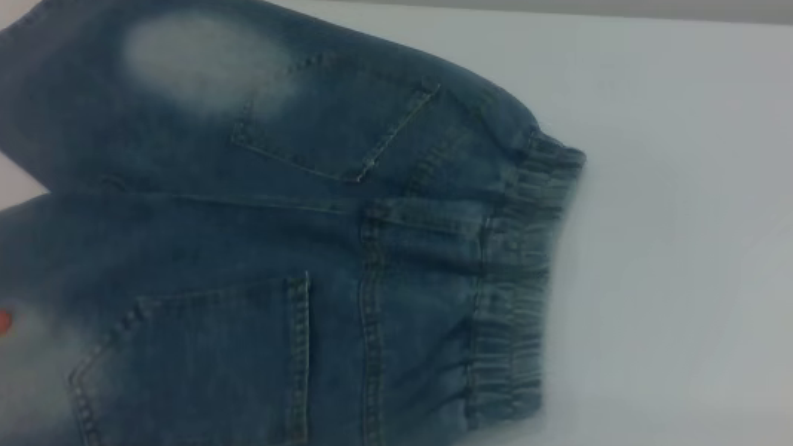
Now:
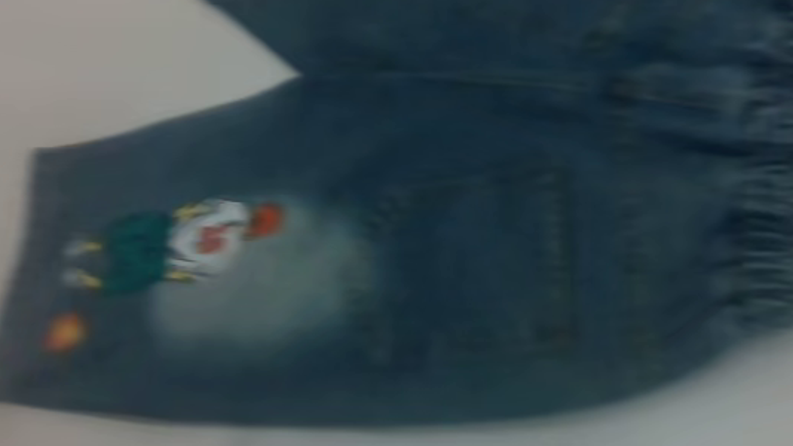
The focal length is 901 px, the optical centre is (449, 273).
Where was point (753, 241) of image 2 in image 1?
[483, 345]
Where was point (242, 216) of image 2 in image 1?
out of view
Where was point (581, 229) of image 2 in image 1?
[326, 336]
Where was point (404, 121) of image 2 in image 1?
[160, 236]
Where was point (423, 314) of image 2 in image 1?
[156, 417]
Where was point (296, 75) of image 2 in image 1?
[47, 192]
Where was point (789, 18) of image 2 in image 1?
[519, 166]
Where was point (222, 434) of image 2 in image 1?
out of view
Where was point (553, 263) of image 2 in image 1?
[296, 367]
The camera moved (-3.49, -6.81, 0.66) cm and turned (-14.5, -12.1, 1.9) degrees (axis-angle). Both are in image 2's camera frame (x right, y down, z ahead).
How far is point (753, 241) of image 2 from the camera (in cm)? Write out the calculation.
Match in image 1: (483, 345)
Lens distortion: small
With the camera's turn undone = (483, 345) rotated by (14.5, 12.1, -1.9) degrees = (679, 109)
Disparity in y = 109 - 241 = -132 px
Pixels from centre = 109 - 273 = -164 px
Depth = (focal length · move down - pixels from centre · move ahead) / disparity = (901 · (-6.81) - (-164) · 0.66) / (-132) = (-6135.81 - (-108.24)) / (-132) = -6027.57 / (-132) = 45.7 cm
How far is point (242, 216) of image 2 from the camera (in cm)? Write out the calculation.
Match in image 1: out of view, so can't triangulate
Estimated depth ≈ 55.2 cm
